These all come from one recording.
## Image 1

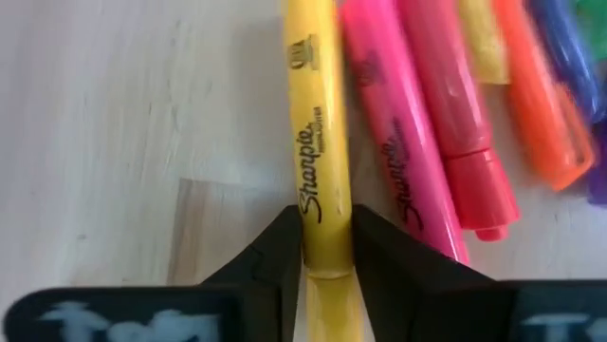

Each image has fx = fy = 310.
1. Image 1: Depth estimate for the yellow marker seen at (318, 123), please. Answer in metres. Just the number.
0.091
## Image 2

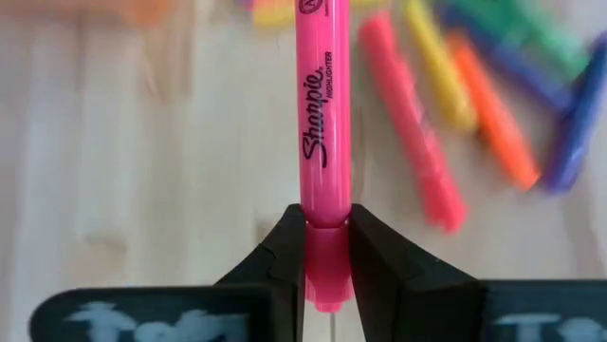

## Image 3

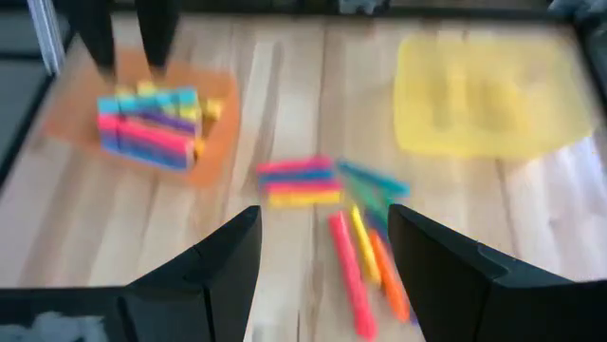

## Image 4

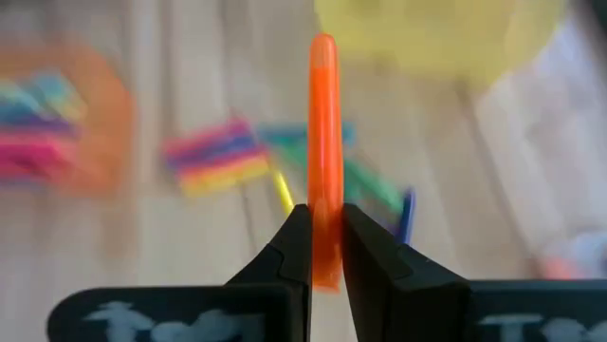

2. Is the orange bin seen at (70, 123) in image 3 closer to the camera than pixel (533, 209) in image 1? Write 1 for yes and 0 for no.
0
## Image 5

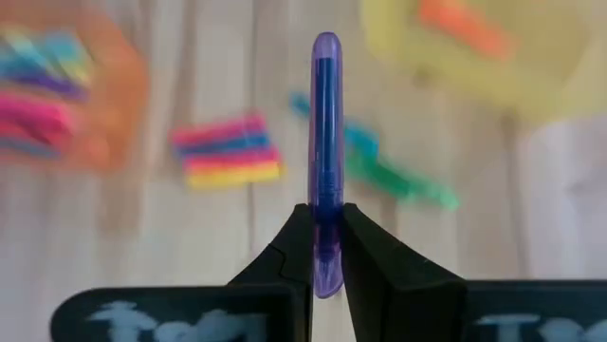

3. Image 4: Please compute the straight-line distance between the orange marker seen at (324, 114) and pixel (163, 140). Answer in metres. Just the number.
0.239
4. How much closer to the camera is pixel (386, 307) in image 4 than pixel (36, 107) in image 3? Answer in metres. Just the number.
0.348
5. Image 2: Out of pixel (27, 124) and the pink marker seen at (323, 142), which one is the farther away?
pixel (27, 124)
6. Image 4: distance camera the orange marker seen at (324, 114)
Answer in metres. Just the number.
0.102
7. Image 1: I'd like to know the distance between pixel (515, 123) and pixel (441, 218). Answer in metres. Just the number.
0.041
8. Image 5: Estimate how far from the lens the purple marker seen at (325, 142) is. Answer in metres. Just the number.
0.098
